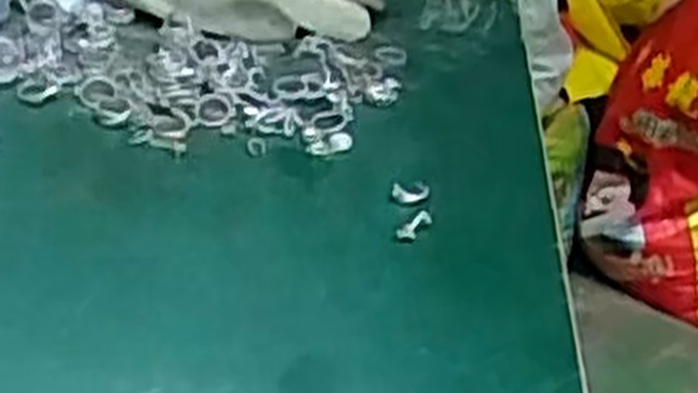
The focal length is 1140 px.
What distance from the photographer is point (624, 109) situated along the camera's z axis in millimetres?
1798

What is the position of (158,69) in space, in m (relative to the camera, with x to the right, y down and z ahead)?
(-0.113, -0.075, 0.668)

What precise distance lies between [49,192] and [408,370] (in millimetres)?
208

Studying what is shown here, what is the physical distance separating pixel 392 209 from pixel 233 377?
15.4cm

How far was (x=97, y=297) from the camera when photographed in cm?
49.5

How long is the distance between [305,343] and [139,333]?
0.228 feet

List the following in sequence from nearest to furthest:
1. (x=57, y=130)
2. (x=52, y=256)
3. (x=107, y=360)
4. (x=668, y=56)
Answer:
(x=107, y=360) < (x=52, y=256) < (x=57, y=130) < (x=668, y=56)

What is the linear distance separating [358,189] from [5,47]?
0.229m

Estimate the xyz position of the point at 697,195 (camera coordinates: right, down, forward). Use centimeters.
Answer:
(53.3, -0.3, 180.5)

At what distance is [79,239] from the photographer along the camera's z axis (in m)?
0.530

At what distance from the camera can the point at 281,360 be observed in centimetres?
46.9

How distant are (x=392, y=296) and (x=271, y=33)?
26.2 cm

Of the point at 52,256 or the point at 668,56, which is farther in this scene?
the point at 668,56

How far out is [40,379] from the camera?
444 millimetres

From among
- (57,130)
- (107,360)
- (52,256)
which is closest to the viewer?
(107,360)

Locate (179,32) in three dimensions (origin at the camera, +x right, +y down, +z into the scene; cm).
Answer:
(-10.5, -10.2, 70.5)

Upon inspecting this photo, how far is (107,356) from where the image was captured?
0.462m

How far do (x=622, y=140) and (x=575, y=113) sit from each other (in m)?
0.096

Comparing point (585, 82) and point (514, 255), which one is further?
point (585, 82)

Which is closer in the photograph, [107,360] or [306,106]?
[107,360]

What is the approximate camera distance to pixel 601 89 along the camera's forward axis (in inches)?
74.74

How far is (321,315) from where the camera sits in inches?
19.73

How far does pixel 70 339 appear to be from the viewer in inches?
18.53
